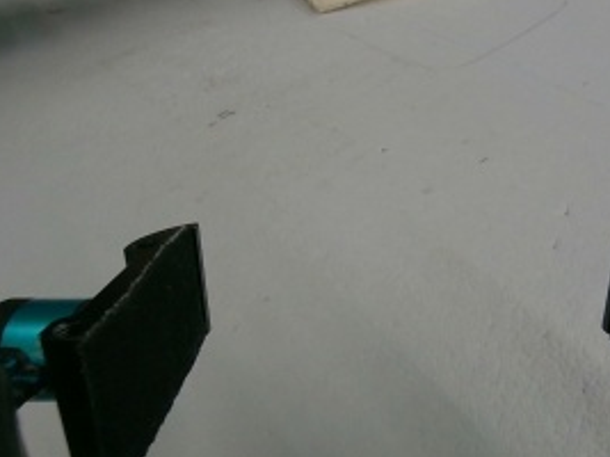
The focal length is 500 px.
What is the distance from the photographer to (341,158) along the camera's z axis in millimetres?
220

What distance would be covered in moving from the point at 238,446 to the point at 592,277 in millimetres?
129

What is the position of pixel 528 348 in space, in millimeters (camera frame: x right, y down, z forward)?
(70, 38, 149)

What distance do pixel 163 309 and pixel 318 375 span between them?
0.254 ft

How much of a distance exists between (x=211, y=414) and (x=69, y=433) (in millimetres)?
84

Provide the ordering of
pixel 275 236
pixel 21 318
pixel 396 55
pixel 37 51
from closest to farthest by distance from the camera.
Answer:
pixel 21 318 → pixel 275 236 → pixel 396 55 → pixel 37 51

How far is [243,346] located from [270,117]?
0.125 metres

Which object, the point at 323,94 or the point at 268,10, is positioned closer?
the point at 323,94

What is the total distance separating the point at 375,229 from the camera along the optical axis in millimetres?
190

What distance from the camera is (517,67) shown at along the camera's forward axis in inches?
10.24

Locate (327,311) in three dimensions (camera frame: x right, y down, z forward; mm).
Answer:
(8, 28, 166)

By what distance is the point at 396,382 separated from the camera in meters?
0.147

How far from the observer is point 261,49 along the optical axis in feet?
0.969

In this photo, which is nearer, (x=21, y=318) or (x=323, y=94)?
(x=21, y=318)

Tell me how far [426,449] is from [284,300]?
0.066 meters

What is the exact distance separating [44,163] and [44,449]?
138mm

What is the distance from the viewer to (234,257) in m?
0.187

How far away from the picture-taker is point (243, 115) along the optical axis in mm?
249

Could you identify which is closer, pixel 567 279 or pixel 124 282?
pixel 124 282

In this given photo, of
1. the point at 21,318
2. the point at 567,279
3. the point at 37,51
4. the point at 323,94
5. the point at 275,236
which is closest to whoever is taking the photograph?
the point at 21,318

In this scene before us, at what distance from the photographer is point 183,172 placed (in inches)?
8.82

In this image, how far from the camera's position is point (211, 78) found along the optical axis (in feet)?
0.908

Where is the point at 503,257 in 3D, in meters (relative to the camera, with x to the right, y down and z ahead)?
(0.072, 0.010, 0.174)
